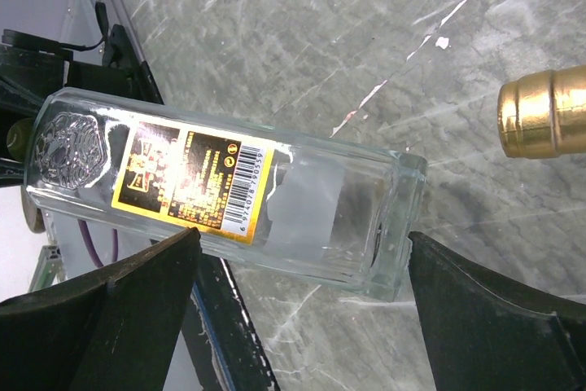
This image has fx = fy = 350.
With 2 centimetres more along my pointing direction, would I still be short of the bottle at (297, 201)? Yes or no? No
